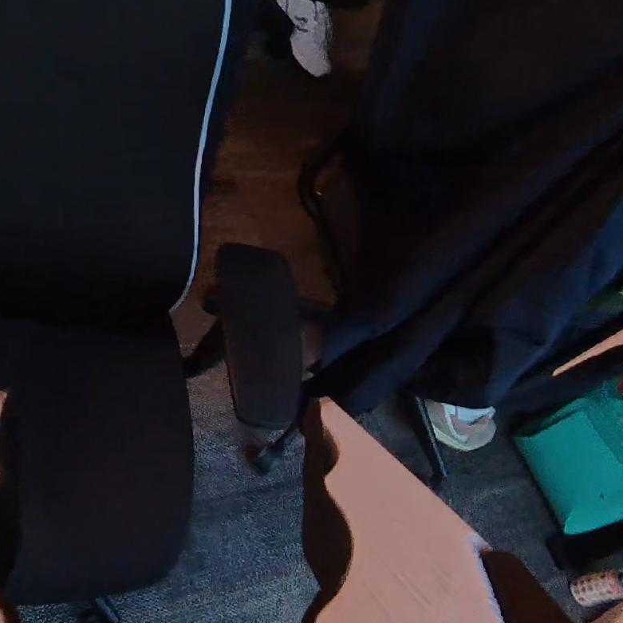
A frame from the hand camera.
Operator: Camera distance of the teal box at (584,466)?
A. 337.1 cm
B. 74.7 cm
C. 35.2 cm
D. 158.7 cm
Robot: D
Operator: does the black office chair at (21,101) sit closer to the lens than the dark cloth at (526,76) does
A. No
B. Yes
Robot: B
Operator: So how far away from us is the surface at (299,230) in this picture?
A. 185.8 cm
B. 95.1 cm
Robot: A
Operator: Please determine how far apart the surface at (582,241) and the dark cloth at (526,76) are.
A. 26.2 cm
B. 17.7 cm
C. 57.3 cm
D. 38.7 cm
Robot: B
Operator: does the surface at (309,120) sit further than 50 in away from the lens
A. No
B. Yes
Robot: B
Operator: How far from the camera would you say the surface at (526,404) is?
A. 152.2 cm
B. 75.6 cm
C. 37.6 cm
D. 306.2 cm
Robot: A
